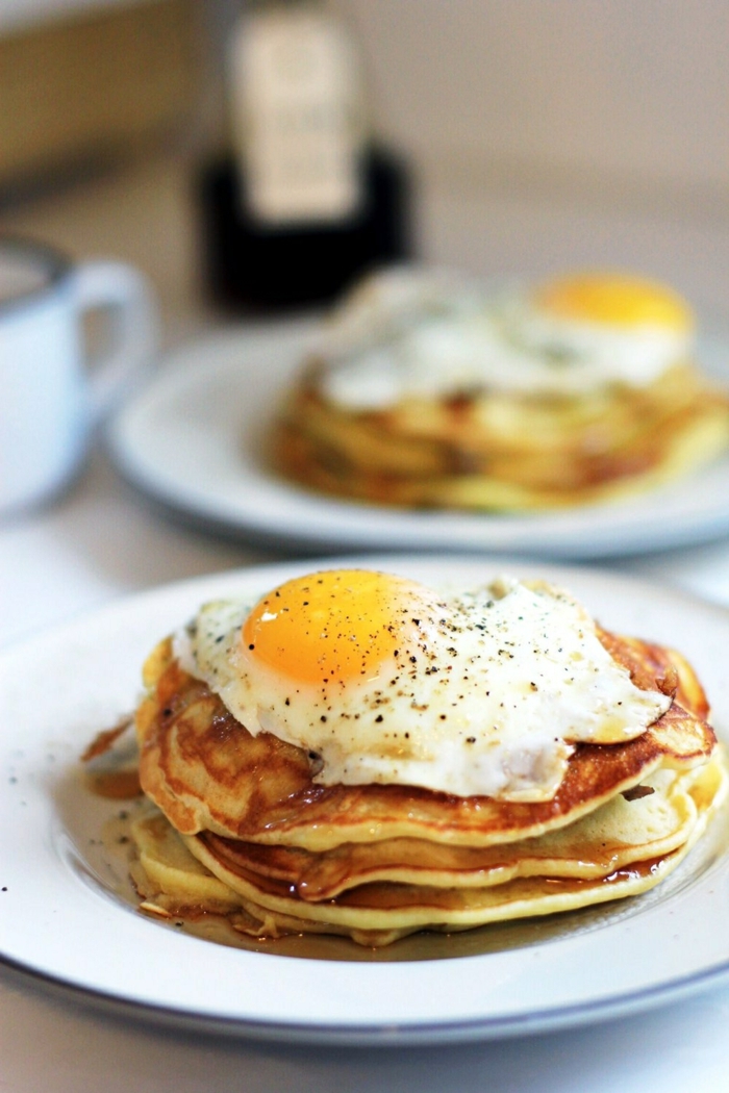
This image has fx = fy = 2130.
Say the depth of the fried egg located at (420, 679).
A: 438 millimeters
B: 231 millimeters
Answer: A
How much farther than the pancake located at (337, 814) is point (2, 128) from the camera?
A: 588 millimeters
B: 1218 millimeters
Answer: A
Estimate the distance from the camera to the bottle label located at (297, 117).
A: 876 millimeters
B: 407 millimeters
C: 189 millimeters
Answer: A
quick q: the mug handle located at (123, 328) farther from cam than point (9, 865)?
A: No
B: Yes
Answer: B
